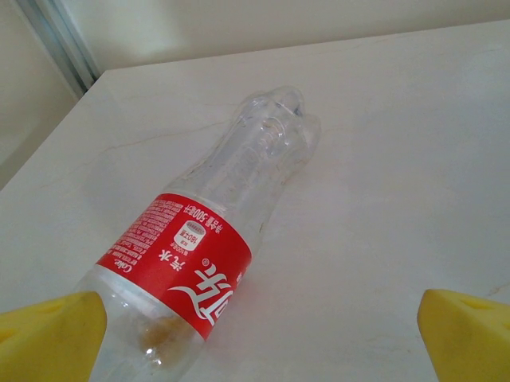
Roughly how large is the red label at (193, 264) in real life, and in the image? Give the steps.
Physical size ≈ 5.6 cm
Edge pixels: (135, 223), (232, 292)
Size in pixels = √((232 − 135)² + (292 − 223)²) = 119 px
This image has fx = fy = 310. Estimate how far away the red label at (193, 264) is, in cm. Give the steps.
Distance from the camera = focal length × physical size ÷ size in pixels = 310 × 5.6 ÷ 119 = 14.6 cm
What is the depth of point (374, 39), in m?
0.374
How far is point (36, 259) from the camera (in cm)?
22.0
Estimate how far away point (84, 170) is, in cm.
28.4
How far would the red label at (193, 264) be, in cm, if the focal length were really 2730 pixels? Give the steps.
Distance from the camera = focal length × physical size ÷ size in pixels = 2730 × 5.6 ÷ 119 = 128.5 cm
